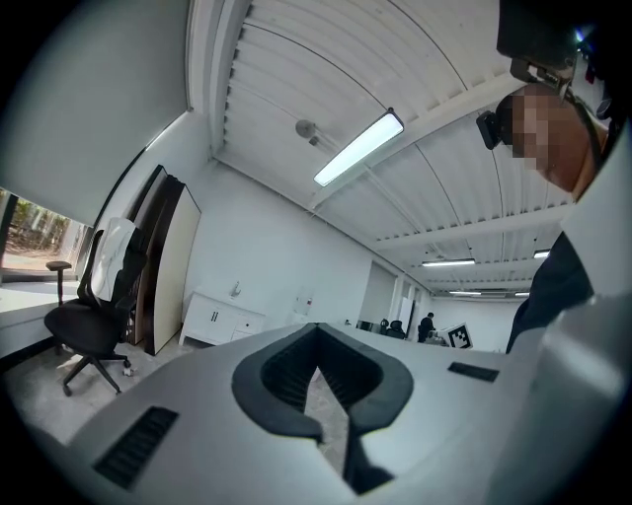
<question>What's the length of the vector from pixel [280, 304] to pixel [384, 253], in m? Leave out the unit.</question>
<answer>2.999</answer>
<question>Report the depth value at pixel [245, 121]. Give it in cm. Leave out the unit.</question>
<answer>150.2</answer>
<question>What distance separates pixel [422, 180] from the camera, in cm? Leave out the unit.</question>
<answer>159.8</answer>
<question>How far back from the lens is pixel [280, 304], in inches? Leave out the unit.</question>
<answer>100.5</answer>
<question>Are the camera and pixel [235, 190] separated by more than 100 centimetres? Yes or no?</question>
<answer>Yes</answer>
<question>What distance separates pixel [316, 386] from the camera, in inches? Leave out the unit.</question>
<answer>65.0</answer>
